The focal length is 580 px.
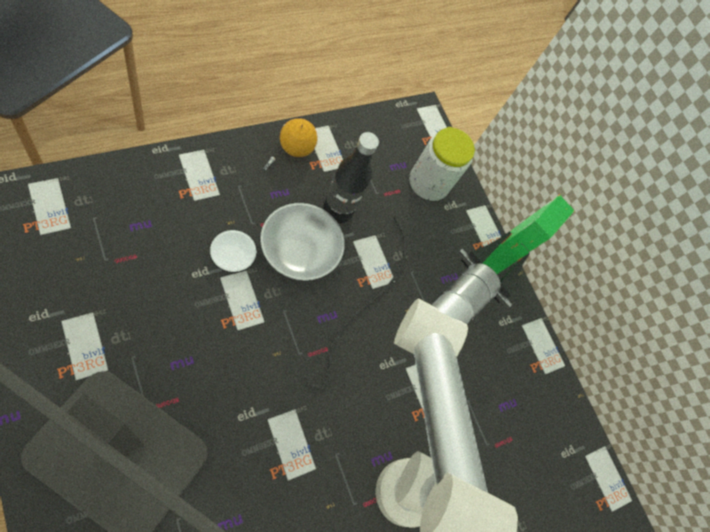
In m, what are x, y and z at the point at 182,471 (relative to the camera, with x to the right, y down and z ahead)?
(-0.258, 0.307, 0.865)

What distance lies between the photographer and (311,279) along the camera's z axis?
1006mm

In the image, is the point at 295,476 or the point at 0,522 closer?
the point at 295,476

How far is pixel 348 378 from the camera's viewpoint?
38.94 inches

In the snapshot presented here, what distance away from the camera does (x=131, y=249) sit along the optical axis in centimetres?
98.5

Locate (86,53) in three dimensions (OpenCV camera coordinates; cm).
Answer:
(-72.5, -57.4, 156.7)

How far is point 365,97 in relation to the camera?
2.322 meters

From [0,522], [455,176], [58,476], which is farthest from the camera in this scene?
[0,522]

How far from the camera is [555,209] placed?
992 mm

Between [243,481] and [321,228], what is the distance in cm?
45.2

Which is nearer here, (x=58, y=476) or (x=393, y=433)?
(x=58, y=476)

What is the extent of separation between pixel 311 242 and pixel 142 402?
395mm

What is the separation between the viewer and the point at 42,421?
85.5 centimetres

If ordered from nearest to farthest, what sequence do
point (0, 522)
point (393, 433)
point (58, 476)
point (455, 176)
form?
point (58, 476) → point (393, 433) → point (455, 176) → point (0, 522)

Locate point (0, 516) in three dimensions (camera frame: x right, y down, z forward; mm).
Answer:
(-925, 654, 1512)

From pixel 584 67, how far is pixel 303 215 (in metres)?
0.687

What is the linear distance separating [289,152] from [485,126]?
151.7cm

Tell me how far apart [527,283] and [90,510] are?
2.774 ft

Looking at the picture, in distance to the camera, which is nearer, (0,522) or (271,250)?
(271,250)

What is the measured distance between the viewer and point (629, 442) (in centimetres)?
140.5

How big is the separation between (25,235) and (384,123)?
70.3 cm

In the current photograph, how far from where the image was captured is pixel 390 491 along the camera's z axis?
900 mm

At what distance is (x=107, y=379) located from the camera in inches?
34.99
